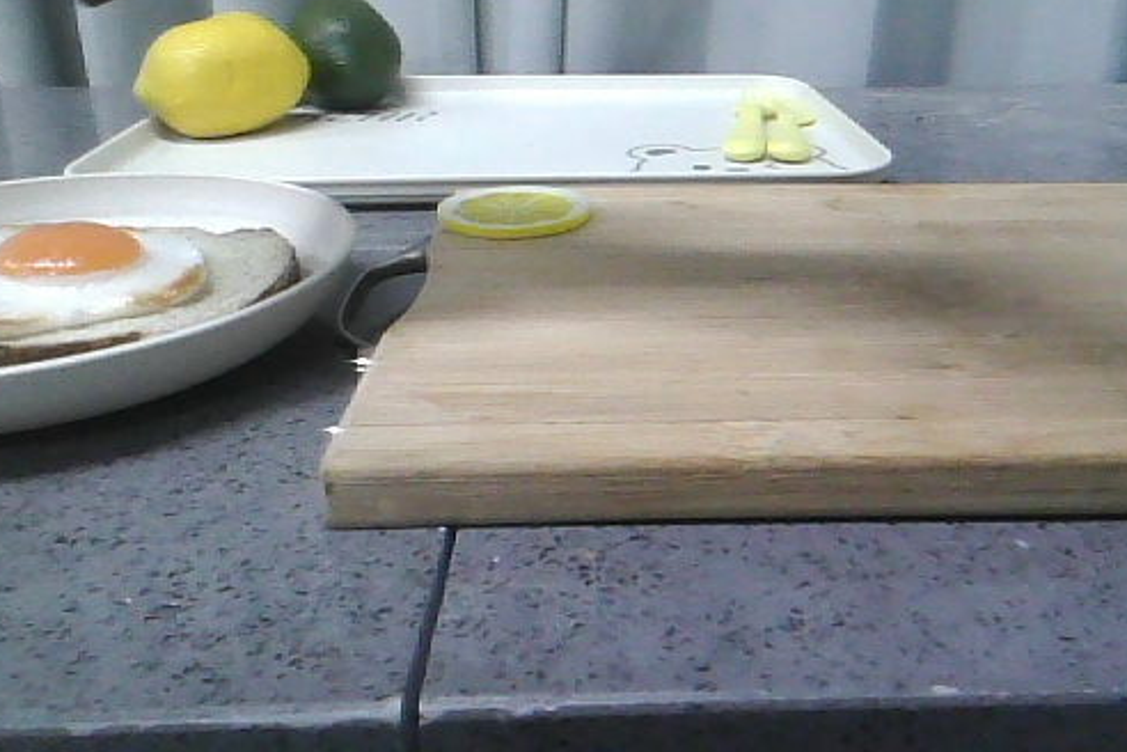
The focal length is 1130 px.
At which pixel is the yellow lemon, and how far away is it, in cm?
(218, 76), 58.6 cm
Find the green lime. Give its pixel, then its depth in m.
(353, 47), 0.650 m
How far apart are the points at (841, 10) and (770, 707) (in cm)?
68.0
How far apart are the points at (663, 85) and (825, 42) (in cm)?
14.4
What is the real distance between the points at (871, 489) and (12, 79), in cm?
76.1
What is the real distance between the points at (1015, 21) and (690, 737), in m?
0.758
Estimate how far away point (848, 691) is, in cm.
20.9
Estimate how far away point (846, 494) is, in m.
0.256
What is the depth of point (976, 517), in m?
0.260
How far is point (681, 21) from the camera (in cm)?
83.9
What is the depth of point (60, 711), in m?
0.202
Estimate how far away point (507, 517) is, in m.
0.257
